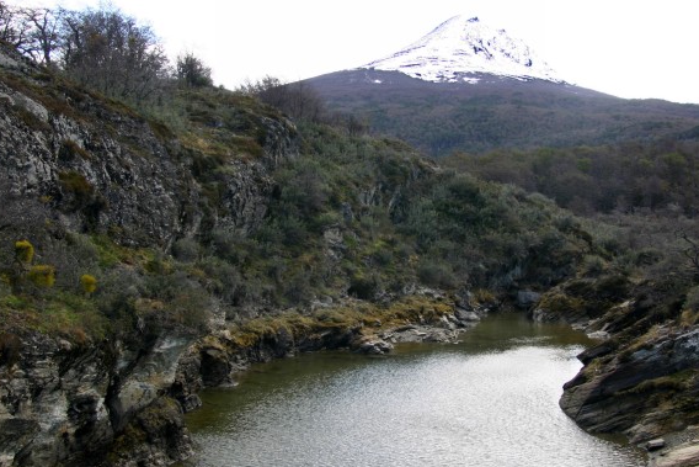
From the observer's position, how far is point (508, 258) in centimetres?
7006

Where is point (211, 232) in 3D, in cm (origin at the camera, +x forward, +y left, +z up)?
(4660, 955, 7)

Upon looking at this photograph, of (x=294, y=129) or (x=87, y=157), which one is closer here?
(x=87, y=157)

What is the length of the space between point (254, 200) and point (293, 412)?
26.9 meters

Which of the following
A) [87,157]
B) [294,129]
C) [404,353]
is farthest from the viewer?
[294,129]

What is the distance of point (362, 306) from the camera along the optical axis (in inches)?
2038

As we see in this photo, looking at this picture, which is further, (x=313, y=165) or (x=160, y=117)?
(x=313, y=165)

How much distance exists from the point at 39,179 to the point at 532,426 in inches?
950

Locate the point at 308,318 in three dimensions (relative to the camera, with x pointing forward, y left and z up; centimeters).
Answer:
(4600, 282, -587)

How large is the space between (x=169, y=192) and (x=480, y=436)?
83.7 feet

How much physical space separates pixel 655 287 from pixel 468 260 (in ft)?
91.8

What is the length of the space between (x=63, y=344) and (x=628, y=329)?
29563 millimetres

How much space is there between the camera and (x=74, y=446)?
19.4 meters

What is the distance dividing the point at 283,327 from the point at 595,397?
20.7 metres

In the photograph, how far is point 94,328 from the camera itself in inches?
791

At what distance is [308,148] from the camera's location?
71.2 m

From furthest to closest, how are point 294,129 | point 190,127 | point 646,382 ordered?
point 294,129
point 190,127
point 646,382

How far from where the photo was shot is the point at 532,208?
7896 centimetres

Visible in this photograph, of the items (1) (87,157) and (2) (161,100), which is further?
(2) (161,100)

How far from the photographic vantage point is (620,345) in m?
34.3

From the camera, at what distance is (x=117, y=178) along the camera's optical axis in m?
37.3

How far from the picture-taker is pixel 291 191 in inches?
2278

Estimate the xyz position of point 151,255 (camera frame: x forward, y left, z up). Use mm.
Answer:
(35756, 10425, -1185)
